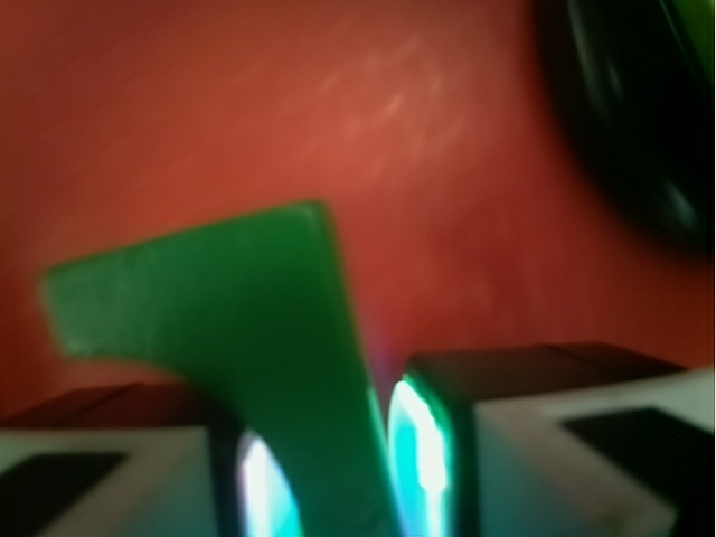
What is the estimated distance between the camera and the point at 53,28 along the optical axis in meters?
0.077

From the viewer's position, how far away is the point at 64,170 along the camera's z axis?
0.079 meters

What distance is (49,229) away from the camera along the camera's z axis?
0.080 metres
